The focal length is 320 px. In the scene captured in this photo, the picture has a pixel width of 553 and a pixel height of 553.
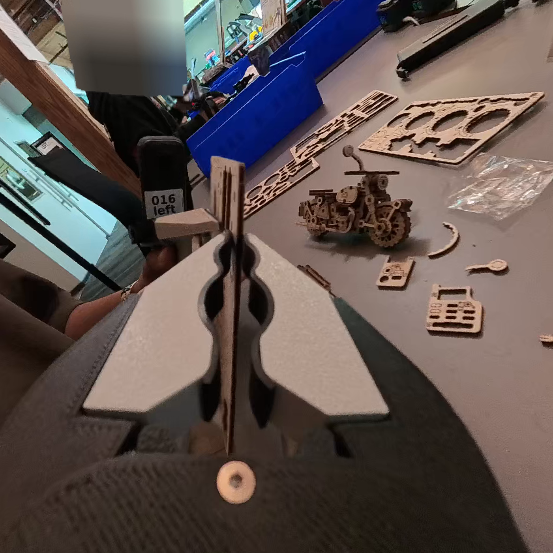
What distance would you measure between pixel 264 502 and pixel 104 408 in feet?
0.117

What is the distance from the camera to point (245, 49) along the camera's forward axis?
4747 millimetres

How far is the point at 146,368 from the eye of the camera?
0.070 metres

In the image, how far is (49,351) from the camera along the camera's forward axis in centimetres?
30.1

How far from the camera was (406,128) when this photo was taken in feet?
1.316

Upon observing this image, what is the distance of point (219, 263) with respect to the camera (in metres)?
0.110

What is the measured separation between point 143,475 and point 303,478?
0.025 m

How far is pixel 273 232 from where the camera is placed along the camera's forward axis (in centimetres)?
41.9

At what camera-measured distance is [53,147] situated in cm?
149.9

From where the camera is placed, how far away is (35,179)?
4258 millimetres

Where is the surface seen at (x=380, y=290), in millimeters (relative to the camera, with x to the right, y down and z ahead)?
(78, 9, 261)

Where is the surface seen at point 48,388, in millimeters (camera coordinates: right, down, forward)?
(-49, 24, 64)

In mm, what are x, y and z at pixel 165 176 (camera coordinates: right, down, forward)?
(-111, -100, 296)

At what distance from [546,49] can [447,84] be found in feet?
0.300

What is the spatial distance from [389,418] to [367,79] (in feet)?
2.250

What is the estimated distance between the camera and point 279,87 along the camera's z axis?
0.601 meters

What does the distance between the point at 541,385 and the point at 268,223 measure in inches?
13.11
